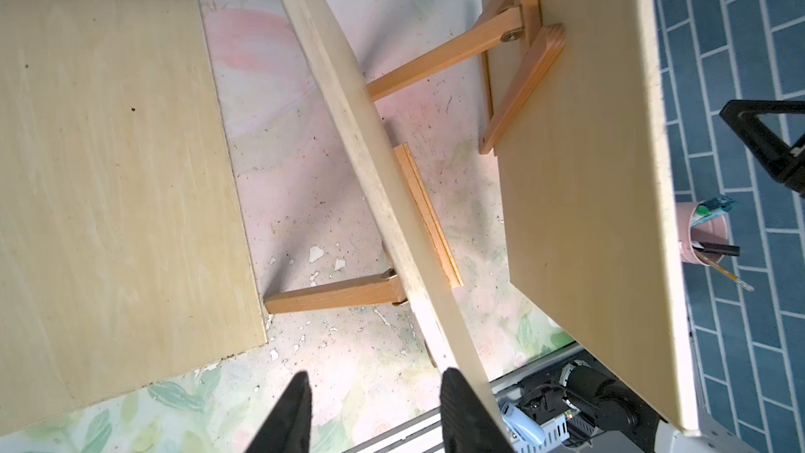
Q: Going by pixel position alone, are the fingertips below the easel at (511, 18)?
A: yes
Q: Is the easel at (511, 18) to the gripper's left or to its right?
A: right
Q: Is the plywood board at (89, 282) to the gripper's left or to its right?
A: left
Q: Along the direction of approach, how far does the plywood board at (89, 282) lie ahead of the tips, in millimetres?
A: 207
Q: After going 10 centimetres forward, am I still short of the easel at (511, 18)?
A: yes
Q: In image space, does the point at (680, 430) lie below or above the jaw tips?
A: below
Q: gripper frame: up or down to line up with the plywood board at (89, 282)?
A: down
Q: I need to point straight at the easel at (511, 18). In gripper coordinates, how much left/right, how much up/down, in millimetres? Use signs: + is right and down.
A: 120, -85
